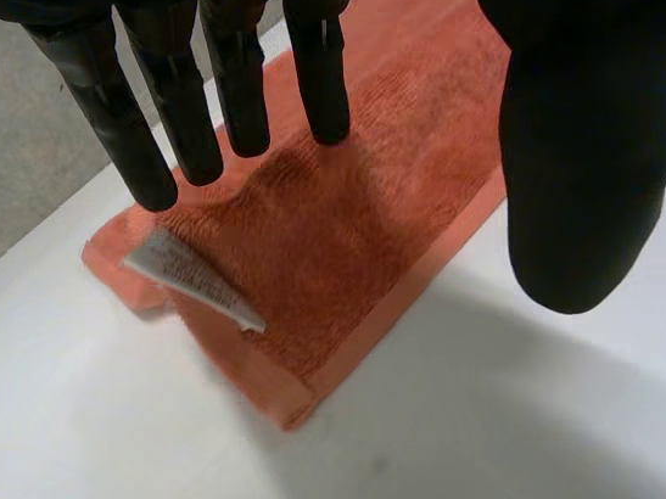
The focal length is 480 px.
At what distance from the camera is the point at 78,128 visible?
0.567m

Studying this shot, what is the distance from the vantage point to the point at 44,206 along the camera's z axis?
0.568 m

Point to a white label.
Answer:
(190, 279)

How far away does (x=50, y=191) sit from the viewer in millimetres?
568

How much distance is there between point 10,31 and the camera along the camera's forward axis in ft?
1.656

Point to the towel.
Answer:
(343, 218)

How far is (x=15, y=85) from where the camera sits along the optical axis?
52.2 centimetres
